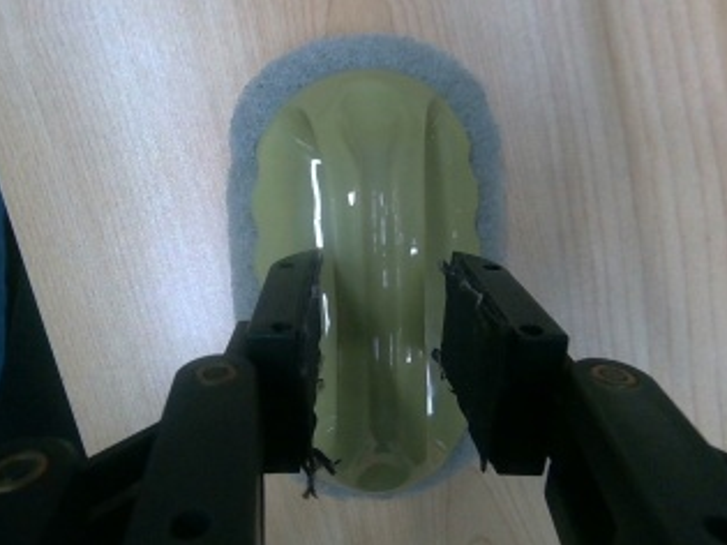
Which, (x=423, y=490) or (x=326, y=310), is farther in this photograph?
(x=423, y=490)

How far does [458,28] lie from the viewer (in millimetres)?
158

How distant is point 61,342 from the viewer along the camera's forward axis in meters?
0.163

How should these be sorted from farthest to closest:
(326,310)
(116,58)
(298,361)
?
(116,58) → (326,310) → (298,361)

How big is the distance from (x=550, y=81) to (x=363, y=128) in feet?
0.263

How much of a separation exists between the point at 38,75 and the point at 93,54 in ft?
0.062

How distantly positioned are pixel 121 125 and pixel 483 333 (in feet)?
0.436

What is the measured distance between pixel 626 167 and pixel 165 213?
0.151 metres

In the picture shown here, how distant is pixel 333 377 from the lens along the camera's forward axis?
101 mm

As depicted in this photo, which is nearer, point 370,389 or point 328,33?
point 370,389

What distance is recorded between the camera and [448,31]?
0.158 metres

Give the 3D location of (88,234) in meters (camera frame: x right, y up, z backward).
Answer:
(-0.090, 0.012, -0.159)

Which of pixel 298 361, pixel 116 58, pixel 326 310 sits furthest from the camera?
pixel 116 58

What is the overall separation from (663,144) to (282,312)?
148mm

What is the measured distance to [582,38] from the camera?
16.1 centimetres

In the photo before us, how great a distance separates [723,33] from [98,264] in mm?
213

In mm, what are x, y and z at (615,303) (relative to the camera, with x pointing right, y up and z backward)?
(85, -11, -174)

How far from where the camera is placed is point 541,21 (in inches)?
6.28

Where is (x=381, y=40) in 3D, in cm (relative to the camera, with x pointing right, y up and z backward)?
(0.5, 6.5, -14.0)

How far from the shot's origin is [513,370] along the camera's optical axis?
0.077 m

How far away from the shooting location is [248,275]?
14.5cm

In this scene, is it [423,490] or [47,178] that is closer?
[47,178]

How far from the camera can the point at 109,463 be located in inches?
2.41
